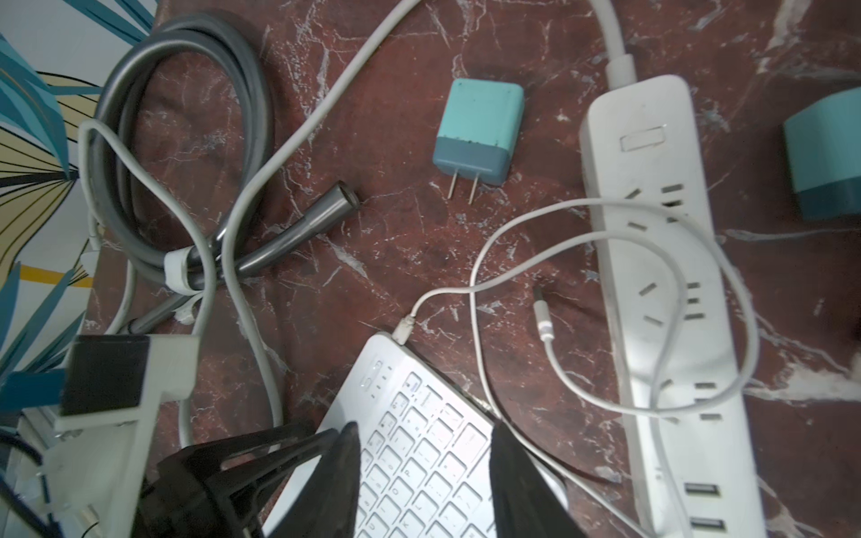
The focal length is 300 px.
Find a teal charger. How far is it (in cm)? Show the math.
Location: (480, 126)
Opposite edges: (439, 130), (513, 149)
Size in the image = sqrt((513 - 439)**2 + (149 - 130)**2) = 76 px
Actual size ~ 4.2 cm
Depth = focal length * actual size / size in the image = 300 * 4.2 / 76 = 16.6 cm
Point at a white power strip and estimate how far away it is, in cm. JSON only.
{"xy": [638, 131], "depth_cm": 13.9}
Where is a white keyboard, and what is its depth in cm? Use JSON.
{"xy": [423, 430], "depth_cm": 20.0}
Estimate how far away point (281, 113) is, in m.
0.242
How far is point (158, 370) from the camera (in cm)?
14.2
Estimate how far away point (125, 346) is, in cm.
13.6
